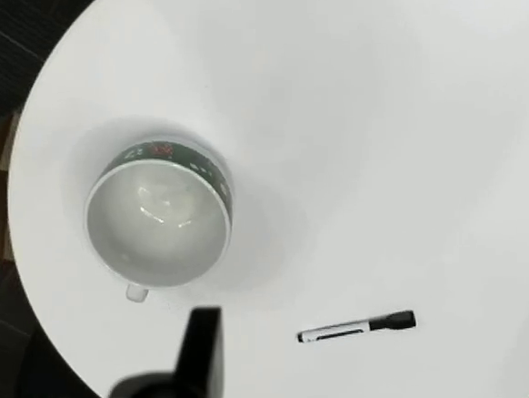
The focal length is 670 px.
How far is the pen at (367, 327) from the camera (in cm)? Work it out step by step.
Real size ≈ 12.3 cm
Edge pixels: (299, 341), (415, 318)
Apparent size = √((415 - 299)² + (341 - 318)²) = 118 px
Distance from the camera = focal length · real size / apparent size = 670 · 12.3 / 118 = 69.8 cm
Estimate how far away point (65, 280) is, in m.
0.67
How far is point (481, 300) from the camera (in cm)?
68.4
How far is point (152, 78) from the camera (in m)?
0.57
